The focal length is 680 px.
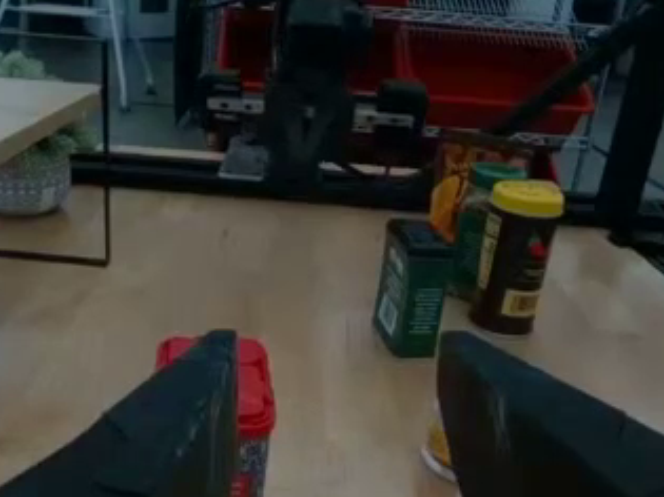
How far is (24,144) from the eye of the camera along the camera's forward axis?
0.381 meters

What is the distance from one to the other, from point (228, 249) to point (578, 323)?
1.002ft

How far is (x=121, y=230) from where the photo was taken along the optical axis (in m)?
0.646

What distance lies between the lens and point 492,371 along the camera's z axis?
3.53 inches

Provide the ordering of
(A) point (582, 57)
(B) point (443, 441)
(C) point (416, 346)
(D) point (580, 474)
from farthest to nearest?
(A) point (582, 57) → (C) point (416, 346) → (B) point (443, 441) → (D) point (580, 474)

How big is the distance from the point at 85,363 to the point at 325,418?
0.522 ft

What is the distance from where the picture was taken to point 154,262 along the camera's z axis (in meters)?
0.586

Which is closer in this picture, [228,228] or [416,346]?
[416,346]

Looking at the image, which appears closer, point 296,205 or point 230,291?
point 230,291

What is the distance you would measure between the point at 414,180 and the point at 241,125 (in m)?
0.276

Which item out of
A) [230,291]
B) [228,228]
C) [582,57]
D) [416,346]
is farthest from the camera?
[582,57]

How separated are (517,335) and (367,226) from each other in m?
0.242

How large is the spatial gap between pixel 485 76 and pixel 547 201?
1797 mm

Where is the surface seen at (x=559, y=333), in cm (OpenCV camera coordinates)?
(17.5, 6.6, 54.2)

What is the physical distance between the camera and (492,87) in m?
2.188

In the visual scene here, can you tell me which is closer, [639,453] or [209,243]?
[639,453]

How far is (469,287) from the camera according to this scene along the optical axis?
56.8cm

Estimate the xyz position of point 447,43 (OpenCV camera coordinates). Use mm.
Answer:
(358, -643, 2164)

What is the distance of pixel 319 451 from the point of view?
14.84 inches

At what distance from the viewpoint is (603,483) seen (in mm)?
64

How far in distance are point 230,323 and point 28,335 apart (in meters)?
0.141

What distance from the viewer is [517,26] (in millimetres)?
2143

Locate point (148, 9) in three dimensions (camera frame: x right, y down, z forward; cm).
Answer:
(-125.7, -163.6, 456.2)
